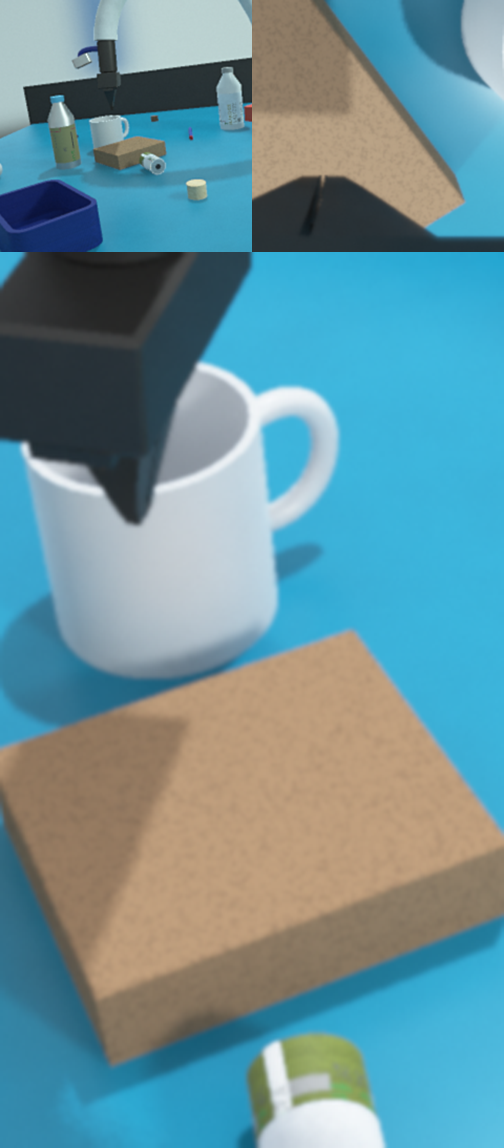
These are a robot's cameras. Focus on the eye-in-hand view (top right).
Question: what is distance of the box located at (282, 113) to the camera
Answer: Depth: 202 millimetres.

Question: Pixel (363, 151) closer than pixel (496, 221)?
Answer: Yes.

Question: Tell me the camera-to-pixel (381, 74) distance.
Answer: Depth: 229 millimetres.

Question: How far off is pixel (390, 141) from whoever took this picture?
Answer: Roughly 205 millimetres.

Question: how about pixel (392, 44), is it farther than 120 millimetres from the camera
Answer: Yes.

